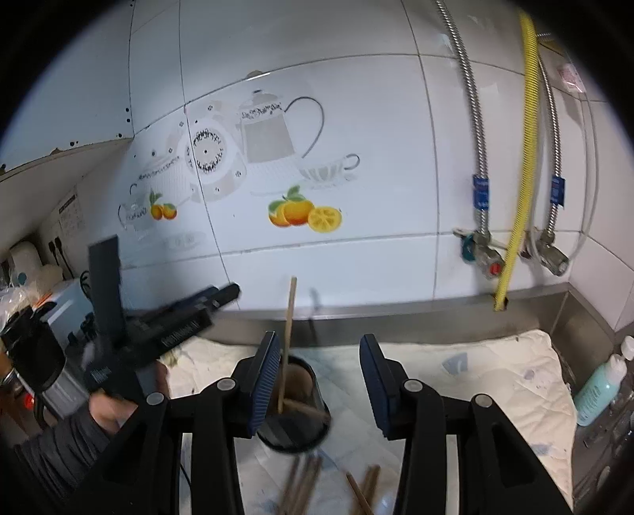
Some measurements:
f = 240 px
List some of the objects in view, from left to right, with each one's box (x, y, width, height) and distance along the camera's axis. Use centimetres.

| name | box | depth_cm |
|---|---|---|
| black cup | [258, 355, 72, 99] | 24.5 |
| wooden chopstick | [283, 399, 48, 23] | 25.3 |

